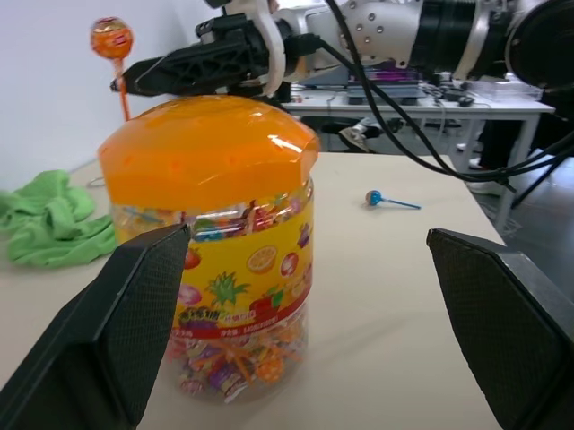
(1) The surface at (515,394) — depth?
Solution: ~6.5 centimetres
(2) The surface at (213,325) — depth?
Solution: ~22.0 centimetres
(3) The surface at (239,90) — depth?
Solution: ~26.0 centimetres
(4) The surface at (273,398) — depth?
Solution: ~26.3 centimetres
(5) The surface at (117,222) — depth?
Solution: ~21.6 centimetres
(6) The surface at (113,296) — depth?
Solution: ~6.2 centimetres
